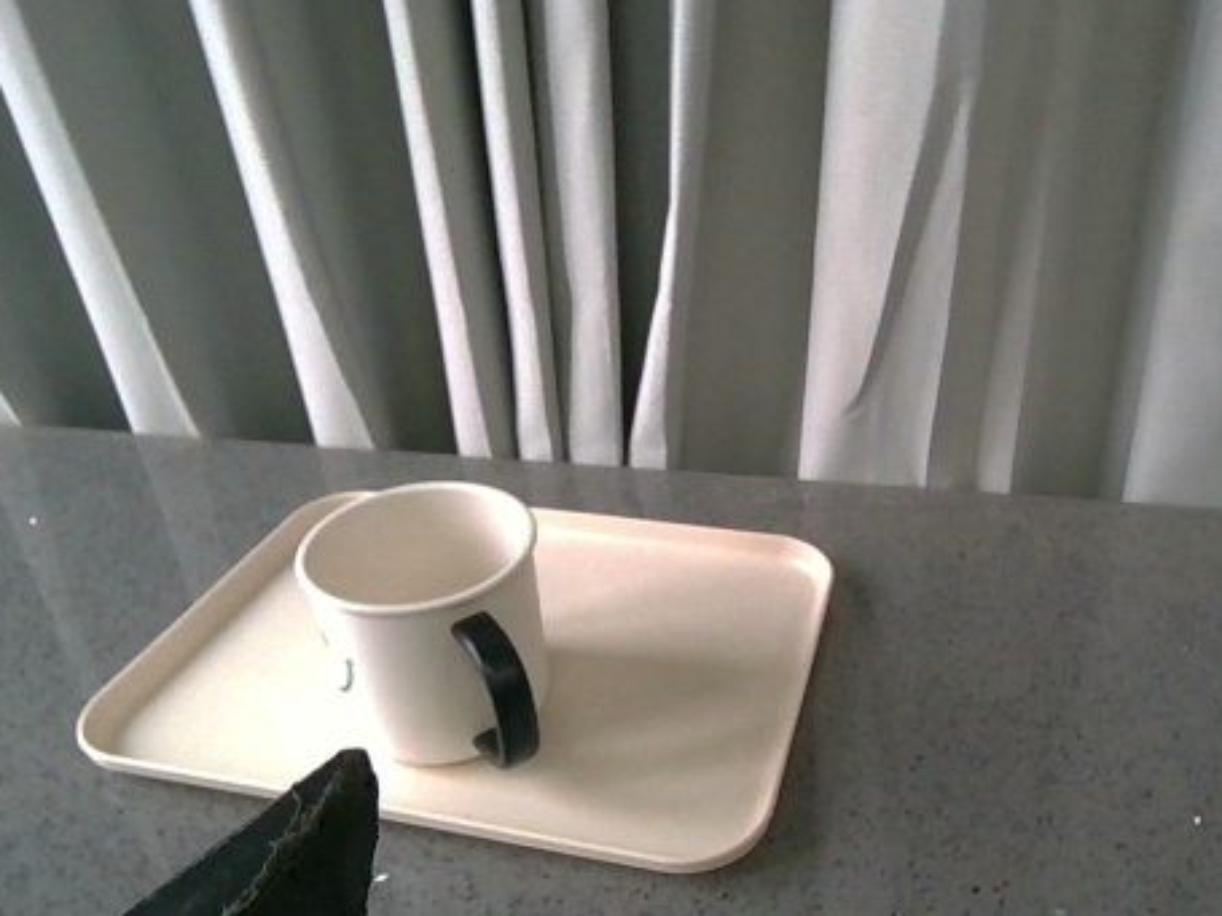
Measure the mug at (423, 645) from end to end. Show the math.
Real size ≈ 11.5 cm
Endpoints: (410, 487), (433, 763)
Size in the image = √((433 − 410)² + (763 − 487)²) = 277 px
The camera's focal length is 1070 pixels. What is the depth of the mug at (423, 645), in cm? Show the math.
Distance from the camera = focal length × real size / size in the image = 1070 × 11.5 / 277 = 44.4 cm
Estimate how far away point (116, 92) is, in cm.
60.7
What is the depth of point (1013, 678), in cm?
48.9
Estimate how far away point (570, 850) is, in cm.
40.1
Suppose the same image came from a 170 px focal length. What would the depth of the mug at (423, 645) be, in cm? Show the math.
Distance from the camera = focal length × real size / size in the image = 170 × 11.5 / 277 = 7.1 cm
